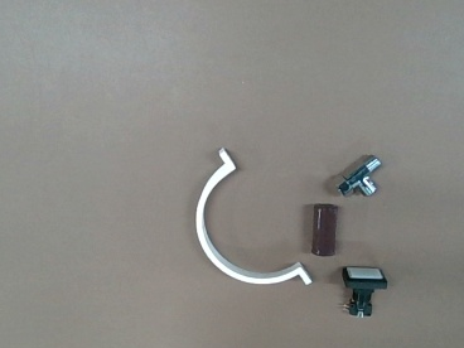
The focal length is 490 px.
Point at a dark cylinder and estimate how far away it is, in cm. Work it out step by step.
Location: (324, 227)
Edges: (323, 255), (325, 205)
Apparent size = sqrt((325 - 323)**2 + (255 - 205)**2) = 50 px
Actual size ~ 6.2 cm
Distance from the camera = focal length * actual size / apparent size = 490 * 6.2 / 50 = 60.8 cm
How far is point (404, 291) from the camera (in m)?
0.632
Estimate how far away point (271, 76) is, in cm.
58.5
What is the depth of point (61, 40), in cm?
59.0
